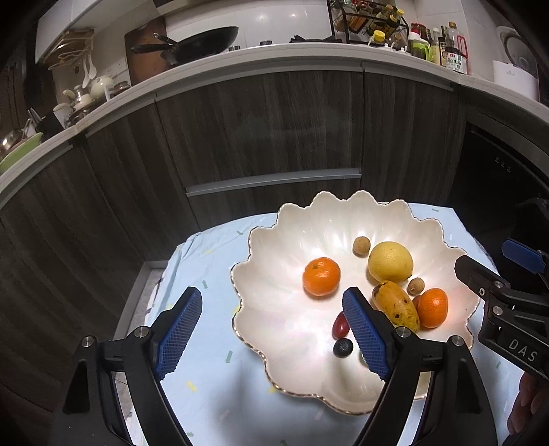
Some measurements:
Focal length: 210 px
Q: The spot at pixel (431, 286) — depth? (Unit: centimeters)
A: 21.1
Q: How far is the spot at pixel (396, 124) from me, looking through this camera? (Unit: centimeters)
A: 49.6
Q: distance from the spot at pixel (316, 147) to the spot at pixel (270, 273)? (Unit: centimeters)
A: 45.3
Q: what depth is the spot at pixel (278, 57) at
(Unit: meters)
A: 0.379
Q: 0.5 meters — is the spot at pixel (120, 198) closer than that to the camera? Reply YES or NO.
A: NO
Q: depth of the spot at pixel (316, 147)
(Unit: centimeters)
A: 56.8
